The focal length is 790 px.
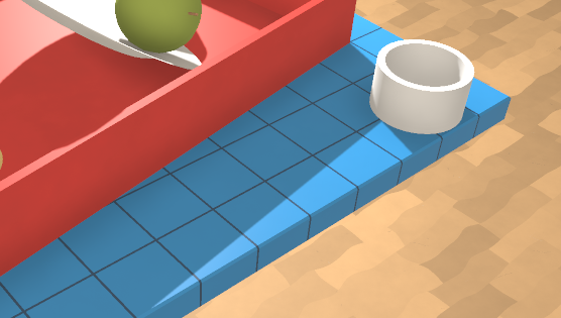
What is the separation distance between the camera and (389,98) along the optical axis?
2.457ft

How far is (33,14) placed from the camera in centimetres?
87.0

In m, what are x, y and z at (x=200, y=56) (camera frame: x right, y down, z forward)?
(-0.084, -0.107, 0.829)

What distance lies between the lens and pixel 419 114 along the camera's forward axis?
74.3cm

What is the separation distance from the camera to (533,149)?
5.854 ft

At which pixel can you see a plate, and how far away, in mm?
[68,1], 780 mm

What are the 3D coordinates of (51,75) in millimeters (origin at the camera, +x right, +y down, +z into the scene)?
(-226, -83, 781)

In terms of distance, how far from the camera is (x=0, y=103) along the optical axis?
2.420 feet

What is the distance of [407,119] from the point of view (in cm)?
75.0

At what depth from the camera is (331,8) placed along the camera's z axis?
81.0 cm

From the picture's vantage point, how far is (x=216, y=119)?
0.725 metres

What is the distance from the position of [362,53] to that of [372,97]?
10.2 centimetres
